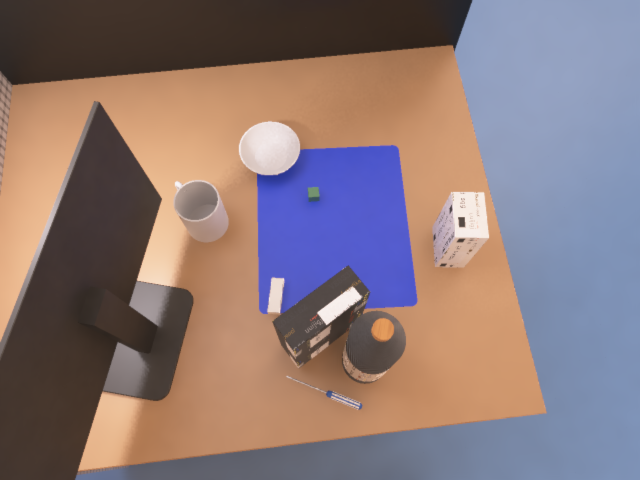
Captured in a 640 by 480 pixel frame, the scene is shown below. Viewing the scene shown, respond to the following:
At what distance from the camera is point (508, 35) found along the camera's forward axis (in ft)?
7.768

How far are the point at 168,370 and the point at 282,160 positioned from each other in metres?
0.502

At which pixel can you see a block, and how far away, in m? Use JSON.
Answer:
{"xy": [276, 296], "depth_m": 1.042}

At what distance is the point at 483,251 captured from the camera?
1098 millimetres

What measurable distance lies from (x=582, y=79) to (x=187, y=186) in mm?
1973

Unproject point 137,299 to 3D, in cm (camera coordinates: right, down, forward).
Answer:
(-36.5, 11.9, 104.7)

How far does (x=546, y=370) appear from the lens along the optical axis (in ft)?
6.045

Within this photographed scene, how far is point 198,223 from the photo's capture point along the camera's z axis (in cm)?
100.6

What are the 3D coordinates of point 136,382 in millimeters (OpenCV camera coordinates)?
(-347, 269, 990)

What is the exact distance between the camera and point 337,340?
1030 mm

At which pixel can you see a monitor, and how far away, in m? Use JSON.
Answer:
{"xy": [85, 317], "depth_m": 0.761}

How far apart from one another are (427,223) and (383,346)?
0.438 meters

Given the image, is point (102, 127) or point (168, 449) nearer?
point (102, 127)

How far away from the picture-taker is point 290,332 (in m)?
0.810

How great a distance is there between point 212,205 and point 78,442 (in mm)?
518

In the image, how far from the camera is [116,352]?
1010mm

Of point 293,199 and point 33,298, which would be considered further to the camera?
point 293,199

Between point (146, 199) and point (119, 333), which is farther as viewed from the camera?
point (146, 199)

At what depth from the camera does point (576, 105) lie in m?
2.236
